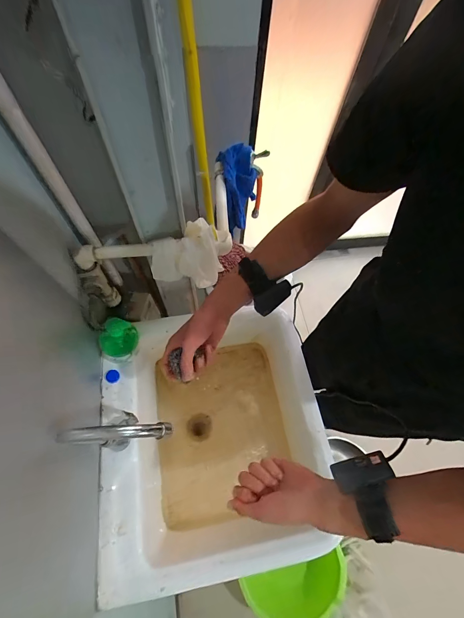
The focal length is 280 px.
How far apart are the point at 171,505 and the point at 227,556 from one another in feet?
0.683

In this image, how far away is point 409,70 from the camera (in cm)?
26.8

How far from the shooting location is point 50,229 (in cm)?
55.7

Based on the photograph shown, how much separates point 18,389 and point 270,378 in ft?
2.055

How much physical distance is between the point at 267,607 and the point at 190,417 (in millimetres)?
813

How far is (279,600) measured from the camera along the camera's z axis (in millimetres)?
1018

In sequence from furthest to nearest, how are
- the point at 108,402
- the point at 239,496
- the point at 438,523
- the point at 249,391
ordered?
1. the point at 249,391
2. the point at 108,402
3. the point at 239,496
4. the point at 438,523

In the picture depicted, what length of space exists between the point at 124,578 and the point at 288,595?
0.849 metres

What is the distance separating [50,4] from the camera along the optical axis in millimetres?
287

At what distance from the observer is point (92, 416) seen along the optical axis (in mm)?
637

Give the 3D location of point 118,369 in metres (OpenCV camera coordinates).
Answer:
(-0.275, 0.147, 0.684)

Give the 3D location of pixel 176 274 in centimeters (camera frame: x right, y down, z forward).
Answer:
(-12.2, -7.5, 61.4)

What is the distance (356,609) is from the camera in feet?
3.550

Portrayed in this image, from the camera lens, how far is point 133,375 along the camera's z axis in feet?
2.290

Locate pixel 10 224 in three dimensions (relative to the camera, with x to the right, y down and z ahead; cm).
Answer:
(-38.6, -14.8, 49.5)

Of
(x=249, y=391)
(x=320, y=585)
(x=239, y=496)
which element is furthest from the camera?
(x=320, y=585)

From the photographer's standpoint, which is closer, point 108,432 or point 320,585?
point 108,432

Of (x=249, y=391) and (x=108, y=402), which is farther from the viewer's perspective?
(x=249, y=391)

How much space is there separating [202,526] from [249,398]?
1.087 feet

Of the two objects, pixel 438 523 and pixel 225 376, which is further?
pixel 225 376

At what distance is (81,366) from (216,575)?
49.4 cm

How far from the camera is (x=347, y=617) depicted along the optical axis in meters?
1.070

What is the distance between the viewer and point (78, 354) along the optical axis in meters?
0.629
